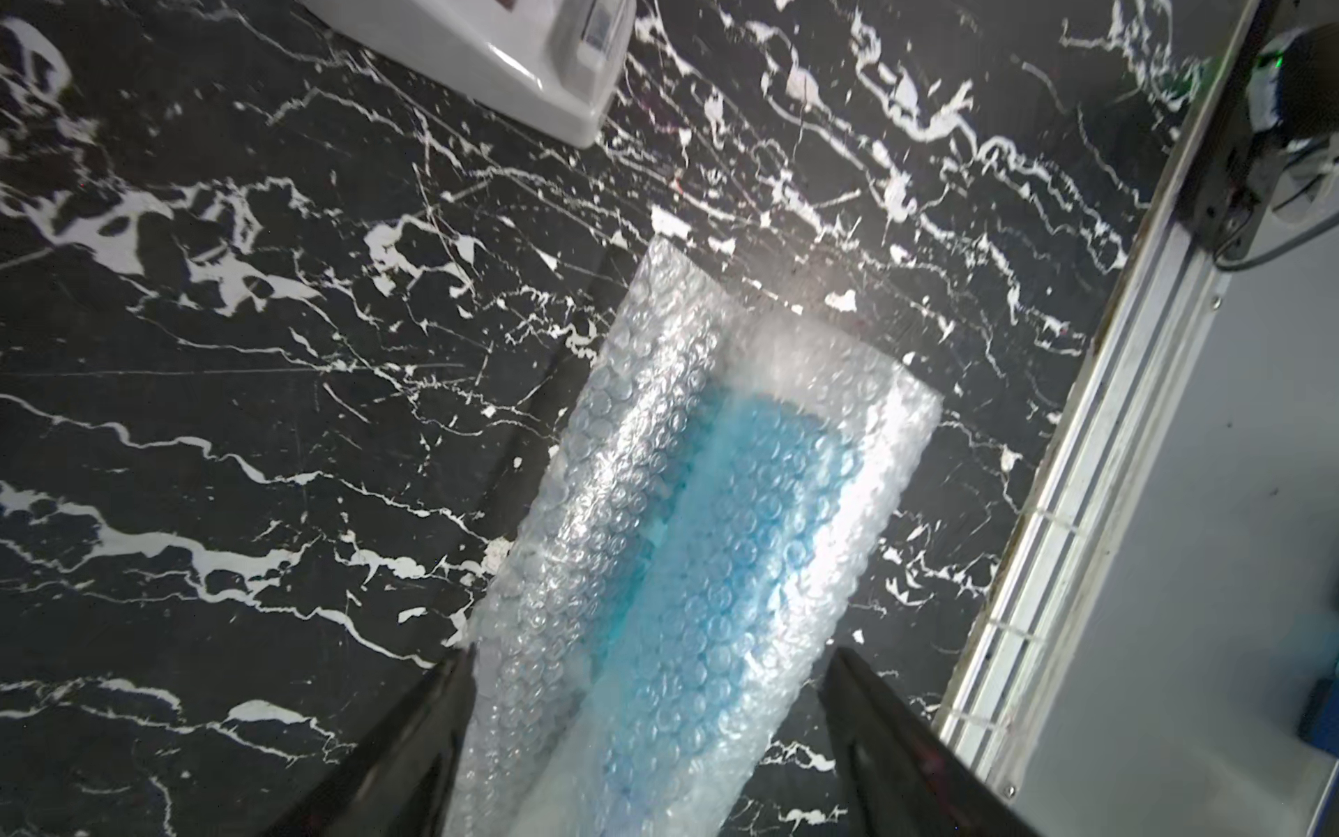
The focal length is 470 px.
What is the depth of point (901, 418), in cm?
18.6
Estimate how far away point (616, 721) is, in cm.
19.7
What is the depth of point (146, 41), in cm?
15.5
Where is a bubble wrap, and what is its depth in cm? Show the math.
Position in the image: (746, 437)
Edge pixels: (524, 522), (812, 664)
Size in pixels = √((812 - 524)² + (664 - 522)²) = 321 px
True size ≈ 13.1 cm
Distance = focal length · true size / size in pixels = 470 · 13.1 / 321 = 19.2 cm
